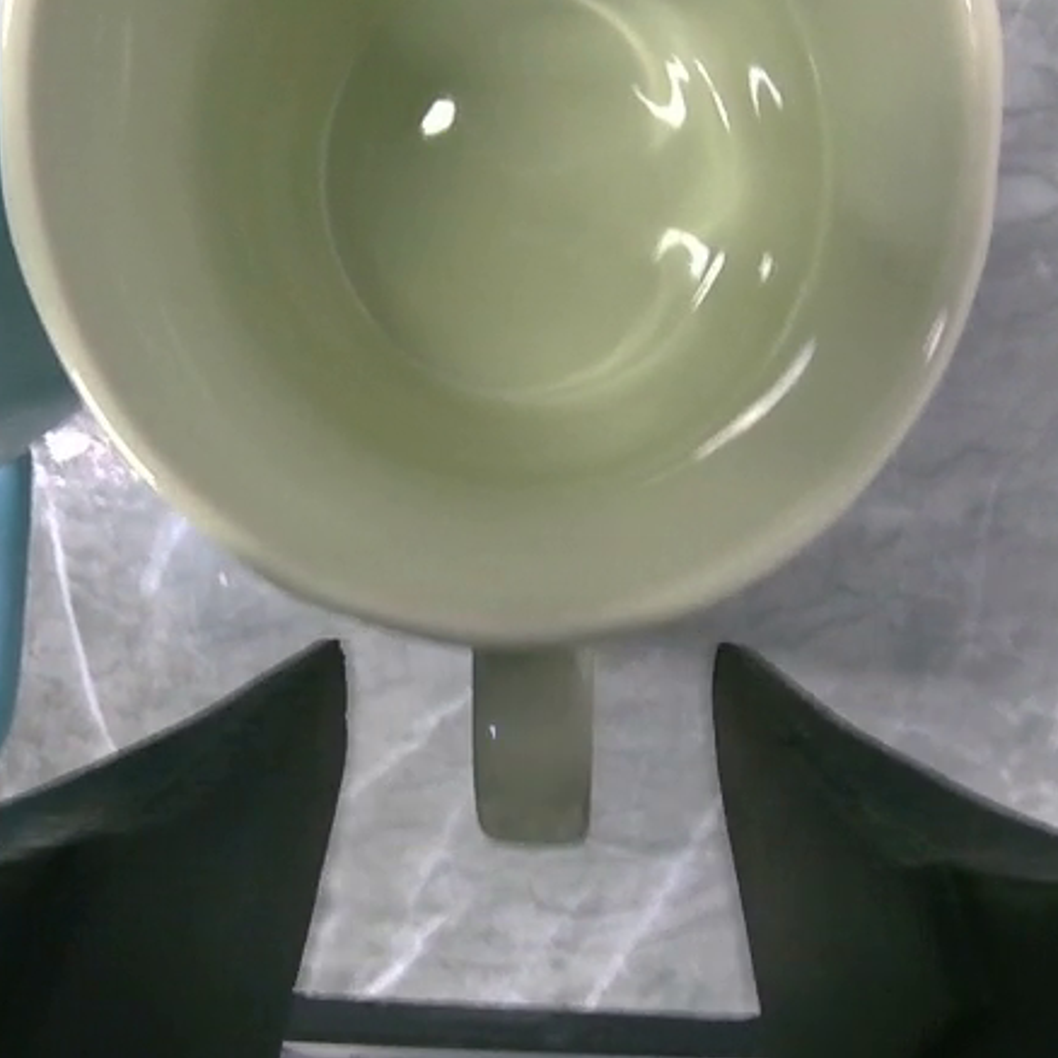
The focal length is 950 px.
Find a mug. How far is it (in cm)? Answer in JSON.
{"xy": [513, 303], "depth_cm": 17.1}
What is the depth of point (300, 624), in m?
0.193
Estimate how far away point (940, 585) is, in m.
0.190
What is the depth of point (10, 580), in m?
0.134
